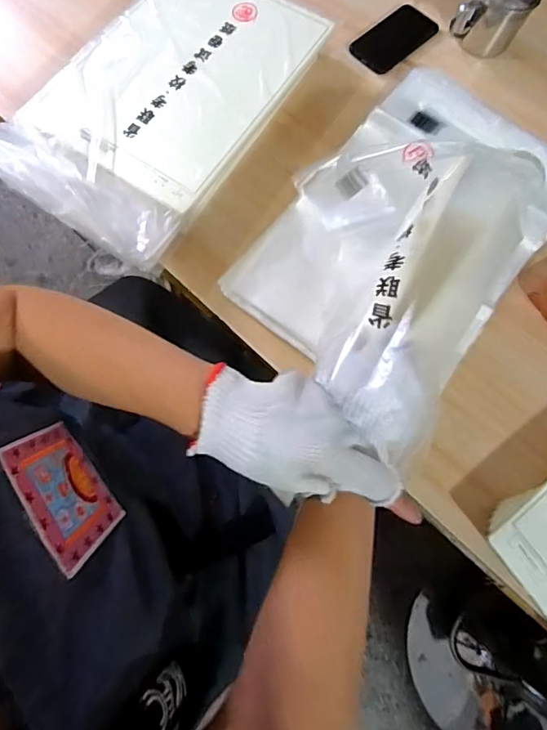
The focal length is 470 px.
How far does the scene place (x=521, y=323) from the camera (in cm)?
61.8

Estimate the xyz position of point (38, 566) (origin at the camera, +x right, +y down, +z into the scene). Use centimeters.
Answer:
(-12.4, 10.0, 26.2)

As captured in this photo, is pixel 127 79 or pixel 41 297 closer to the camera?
pixel 41 297

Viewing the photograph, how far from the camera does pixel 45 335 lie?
1.151 ft

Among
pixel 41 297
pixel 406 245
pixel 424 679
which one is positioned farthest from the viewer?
pixel 424 679

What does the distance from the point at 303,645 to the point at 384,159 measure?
475 millimetres

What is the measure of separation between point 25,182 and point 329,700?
57.3cm

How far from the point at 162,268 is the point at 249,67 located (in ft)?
0.994

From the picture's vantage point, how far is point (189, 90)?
1.858ft

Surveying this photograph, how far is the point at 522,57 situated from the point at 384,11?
0.763 feet

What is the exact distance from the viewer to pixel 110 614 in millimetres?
291

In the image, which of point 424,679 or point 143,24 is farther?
point 424,679

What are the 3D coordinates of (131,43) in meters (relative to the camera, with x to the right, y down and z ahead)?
(-0.199, -0.452, 0.564)

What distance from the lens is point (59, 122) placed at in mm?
539

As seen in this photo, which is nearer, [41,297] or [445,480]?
[41,297]

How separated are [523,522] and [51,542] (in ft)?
1.555

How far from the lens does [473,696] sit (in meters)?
1.263

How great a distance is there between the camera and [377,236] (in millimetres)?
543

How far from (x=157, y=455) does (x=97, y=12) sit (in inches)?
27.33

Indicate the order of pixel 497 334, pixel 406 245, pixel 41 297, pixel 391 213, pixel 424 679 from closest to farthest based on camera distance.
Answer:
1. pixel 41 297
2. pixel 406 245
3. pixel 391 213
4. pixel 497 334
5. pixel 424 679

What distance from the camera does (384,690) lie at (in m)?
1.370

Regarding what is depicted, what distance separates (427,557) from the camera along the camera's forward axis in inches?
53.64

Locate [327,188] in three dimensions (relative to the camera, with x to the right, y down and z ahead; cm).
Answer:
(6.8, -23.1, 56.7)
